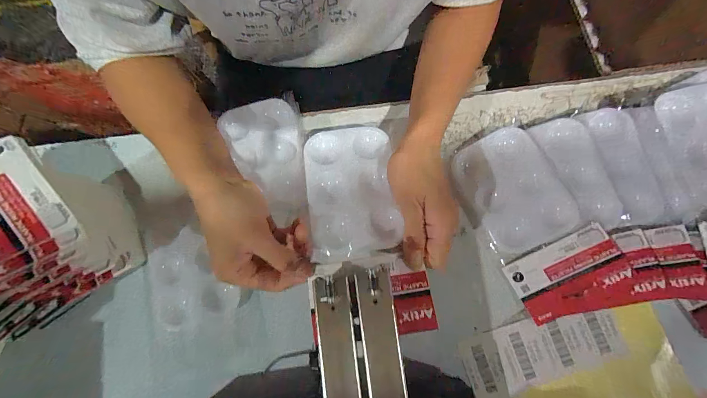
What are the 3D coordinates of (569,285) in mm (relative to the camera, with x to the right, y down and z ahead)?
(214, 86, 303)

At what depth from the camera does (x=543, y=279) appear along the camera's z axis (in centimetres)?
30.7

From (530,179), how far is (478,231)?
0.078 meters

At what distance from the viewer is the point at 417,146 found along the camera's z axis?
0.256 meters

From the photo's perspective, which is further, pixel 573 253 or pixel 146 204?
pixel 146 204

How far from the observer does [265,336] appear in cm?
30.9

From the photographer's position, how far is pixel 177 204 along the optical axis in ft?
1.114

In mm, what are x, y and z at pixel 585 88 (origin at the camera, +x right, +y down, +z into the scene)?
(279, -133, 366)

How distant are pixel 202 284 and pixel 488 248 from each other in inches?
11.96

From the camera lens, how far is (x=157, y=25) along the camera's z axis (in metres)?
0.286

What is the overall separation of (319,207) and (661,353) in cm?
36.4

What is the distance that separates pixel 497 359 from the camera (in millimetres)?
303

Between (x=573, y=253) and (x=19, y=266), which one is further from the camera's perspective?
(x=573, y=253)

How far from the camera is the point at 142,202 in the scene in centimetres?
34.4

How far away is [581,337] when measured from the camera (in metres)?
0.306

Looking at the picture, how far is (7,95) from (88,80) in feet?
0.782

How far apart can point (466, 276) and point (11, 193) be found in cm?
40.2

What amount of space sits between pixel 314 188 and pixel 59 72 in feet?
1.746

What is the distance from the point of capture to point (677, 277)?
0.283m

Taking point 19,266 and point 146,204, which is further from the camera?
point 146,204

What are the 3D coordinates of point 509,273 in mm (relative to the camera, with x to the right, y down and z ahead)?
(163, 78, 317)
